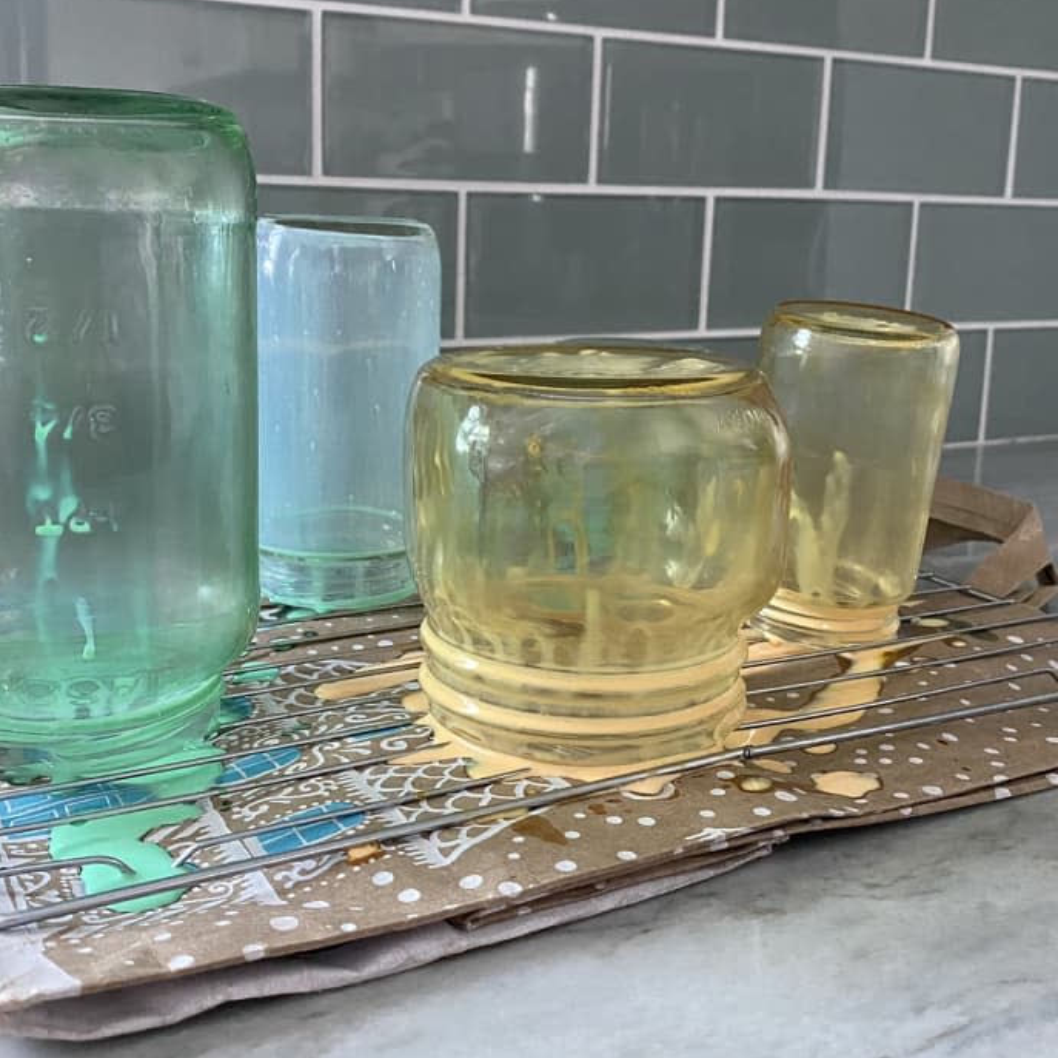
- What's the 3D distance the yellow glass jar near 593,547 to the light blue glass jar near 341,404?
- 15.6 cm
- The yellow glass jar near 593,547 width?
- 9.4 cm
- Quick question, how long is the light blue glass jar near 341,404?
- 12.6 cm
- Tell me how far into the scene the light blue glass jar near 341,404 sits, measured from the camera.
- 62.4 cm
